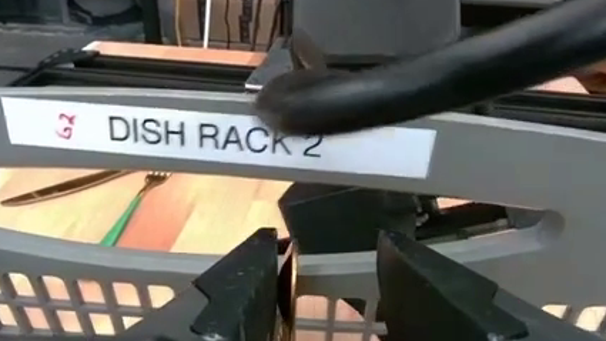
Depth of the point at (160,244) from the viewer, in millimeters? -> 351 millimeters.
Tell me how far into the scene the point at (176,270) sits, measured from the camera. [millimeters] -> 127 millimeters.
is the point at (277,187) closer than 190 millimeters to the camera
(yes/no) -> No.
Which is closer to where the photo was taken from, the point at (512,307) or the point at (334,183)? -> The point at (512,307).
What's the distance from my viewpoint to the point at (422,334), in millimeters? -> 79 millimeters.
